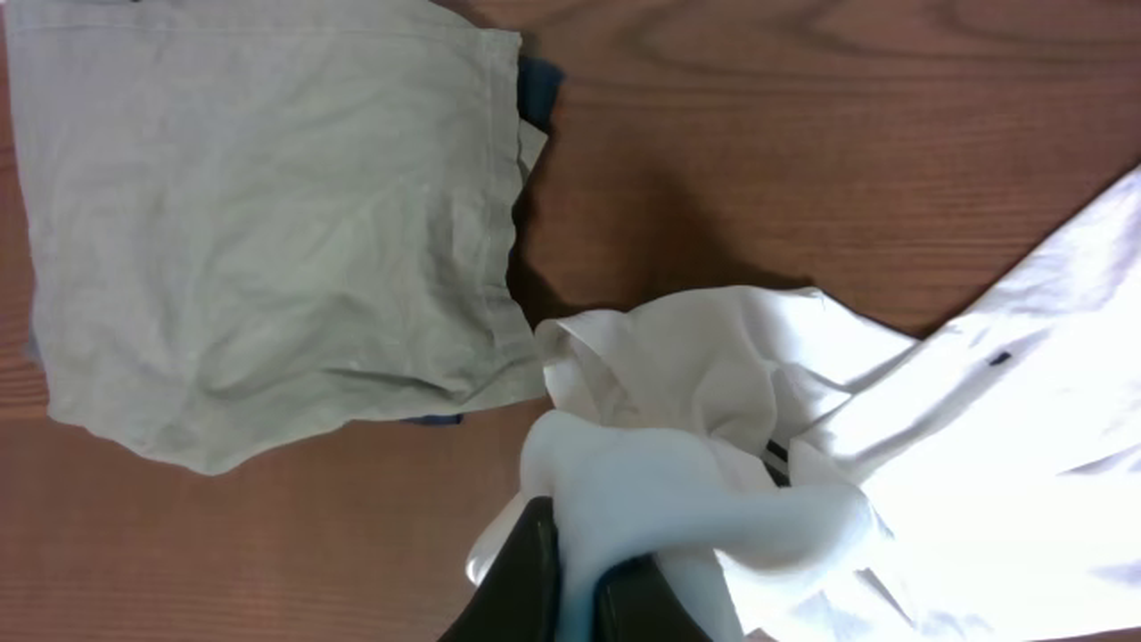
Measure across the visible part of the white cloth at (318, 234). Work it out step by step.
True size ≈ 27.1 cm
Opposite edges: (30, 236), (512, 233)
Size in the image = √((512 − 30)² + (236 − 233)²) = 482 px
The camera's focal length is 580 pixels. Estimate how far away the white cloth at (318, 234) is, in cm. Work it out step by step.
Depth = focal length × true size / size in the image = 580 × 27.1 / 482 = 32.6 cm
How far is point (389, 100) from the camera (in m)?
0.315
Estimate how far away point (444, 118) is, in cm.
31.6
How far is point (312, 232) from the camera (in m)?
0.308
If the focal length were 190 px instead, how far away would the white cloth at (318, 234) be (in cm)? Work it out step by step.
Depth = focal length × true size / size in the image = 190 × 27.1 / 482 = 10.7 cm
